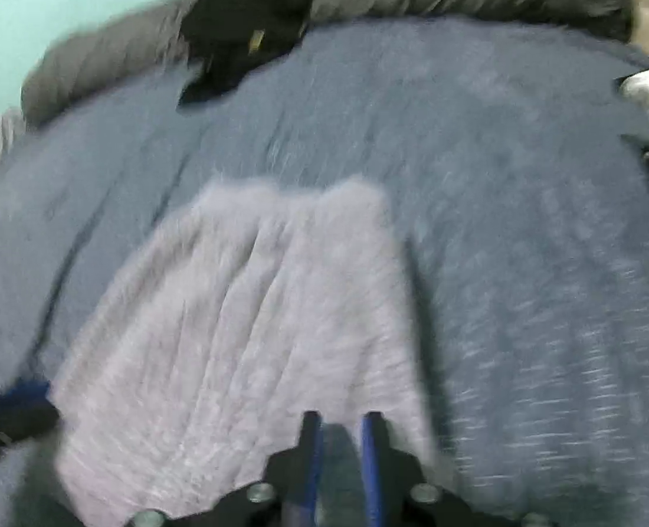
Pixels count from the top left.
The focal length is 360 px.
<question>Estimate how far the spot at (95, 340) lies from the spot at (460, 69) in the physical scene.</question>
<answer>21.6 inches or so.</answer>
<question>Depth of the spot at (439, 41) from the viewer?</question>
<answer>Roughly 21.8 inches from the viewpoint.</answer>
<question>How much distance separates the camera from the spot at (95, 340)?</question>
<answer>7.7 inches from the camera.</answer>
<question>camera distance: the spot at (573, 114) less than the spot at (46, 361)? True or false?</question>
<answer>False</answer>
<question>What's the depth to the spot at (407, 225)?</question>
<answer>It's roughly 10.7 inches from the lens.</answer>
